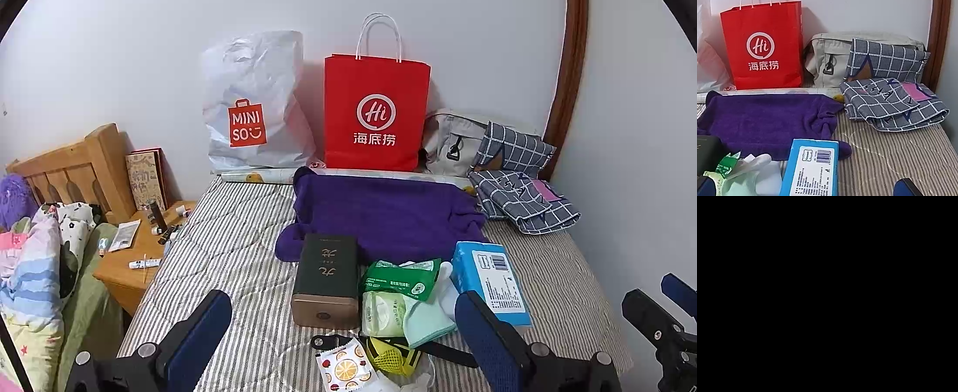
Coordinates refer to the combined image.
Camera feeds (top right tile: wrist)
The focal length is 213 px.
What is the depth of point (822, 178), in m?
0.34
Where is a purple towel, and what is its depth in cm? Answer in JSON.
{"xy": [763, 121], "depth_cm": 55.5}
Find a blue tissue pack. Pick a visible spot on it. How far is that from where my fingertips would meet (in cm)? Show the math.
Where the fingertips would meet: at (807, 176), depth: about 12.9 cm
Blue tissue pack: at (809, 182), depth: about 33.1 cm
Forward = object depth - fingertip depth = 33.1 - 12.9 = 20.2 cm
Right of the fingertips: about 0.6 cm
Down from the fingertips: about 6.7 cm
Straight-line distance = sqrt(forward^2 + right^2 + down^2) = sqrt(20.2^2 + 0.6^2 + 6.7^2) = 21.3 cm
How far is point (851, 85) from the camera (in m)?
0.57
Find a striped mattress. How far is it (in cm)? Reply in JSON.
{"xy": [887, 159], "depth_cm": 44.0}
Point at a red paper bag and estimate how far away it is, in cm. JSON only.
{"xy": [764, 49], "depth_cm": 60.5}
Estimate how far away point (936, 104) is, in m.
0.49
